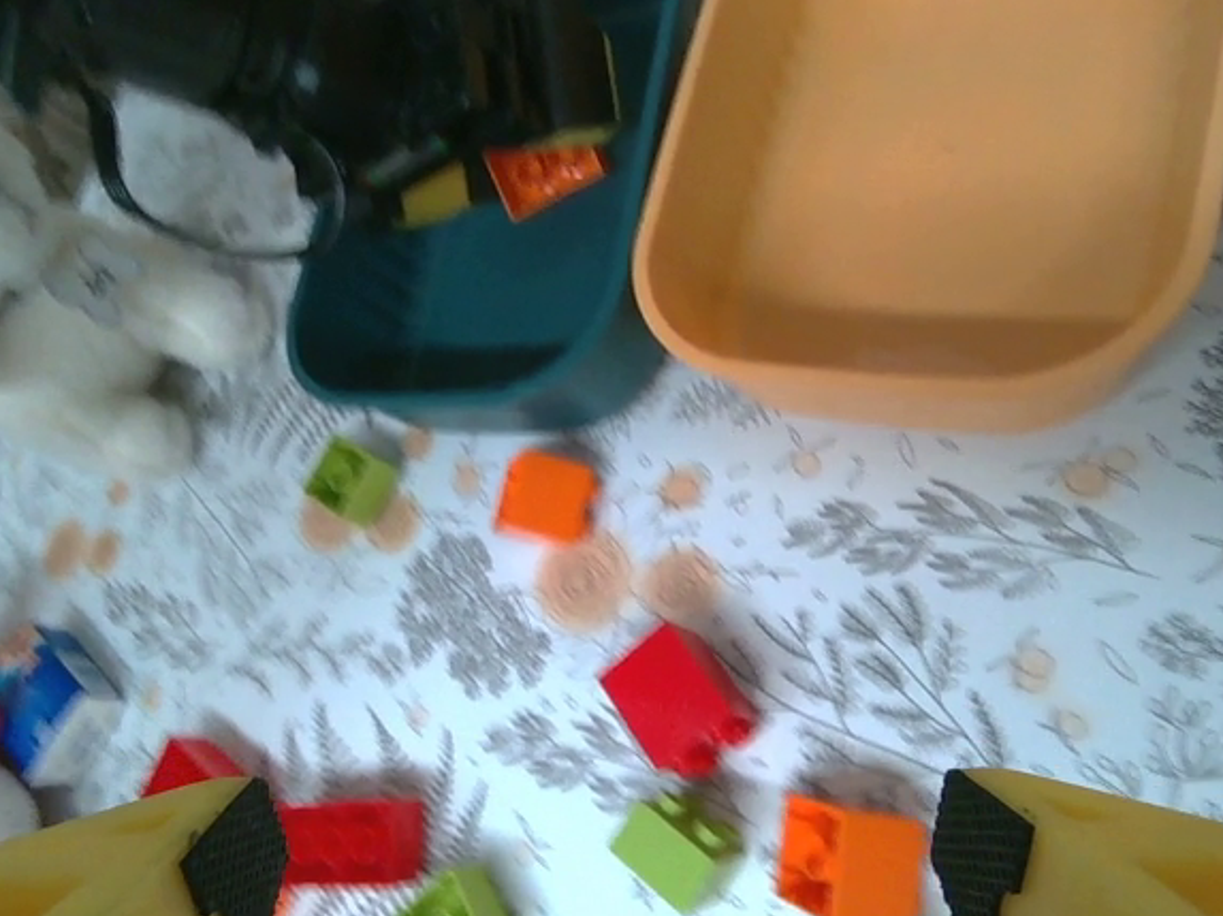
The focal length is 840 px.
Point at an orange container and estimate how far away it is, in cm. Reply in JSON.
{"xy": [935, 176], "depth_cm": 31.0}
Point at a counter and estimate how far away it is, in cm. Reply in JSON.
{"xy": [1106, 603], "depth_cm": 24.9}
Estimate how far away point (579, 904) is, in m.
0.295
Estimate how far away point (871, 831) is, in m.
0.237
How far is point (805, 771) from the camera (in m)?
0.274
